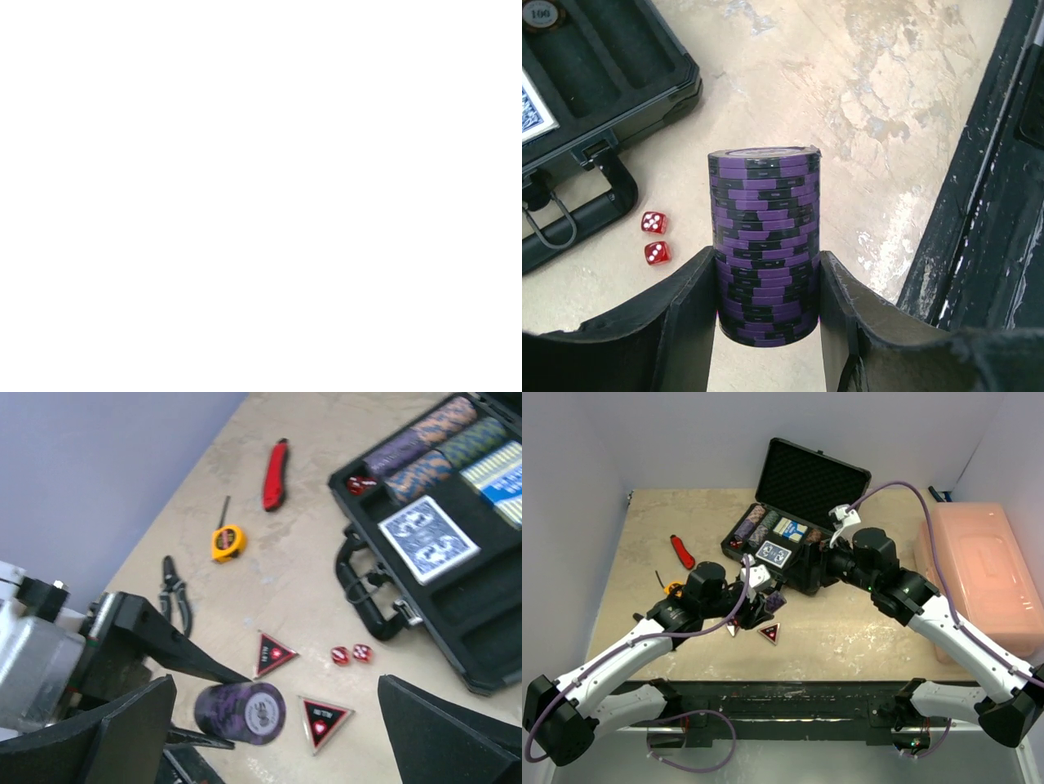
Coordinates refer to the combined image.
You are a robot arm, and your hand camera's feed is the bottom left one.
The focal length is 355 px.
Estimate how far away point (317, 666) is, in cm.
45.1
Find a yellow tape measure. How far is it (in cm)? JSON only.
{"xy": [227, 540], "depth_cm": 58.0}
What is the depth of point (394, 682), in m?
0.13
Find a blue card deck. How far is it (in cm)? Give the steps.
Location: (426, 539)
Edge pixels: (401, 558), (452, 520)
Span in the image = sqrt((452 - 401)^2 + (558 - 520)^2) = 64 px
Actual span: about 6.8 cm
Depth = focal length * actual span / span in the image = 355 * 6.8 / 64 = 37.7 cm
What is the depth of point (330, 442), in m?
0.59
